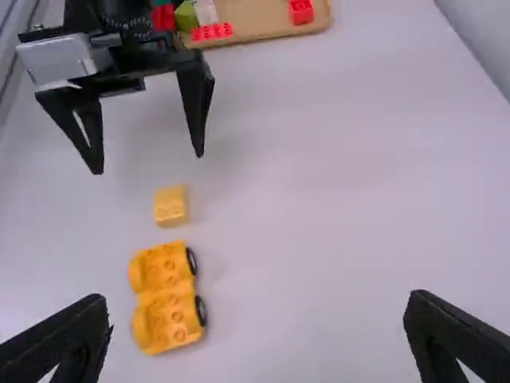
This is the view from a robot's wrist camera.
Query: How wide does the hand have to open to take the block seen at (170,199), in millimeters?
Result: 34
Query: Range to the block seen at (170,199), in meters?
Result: 0.331
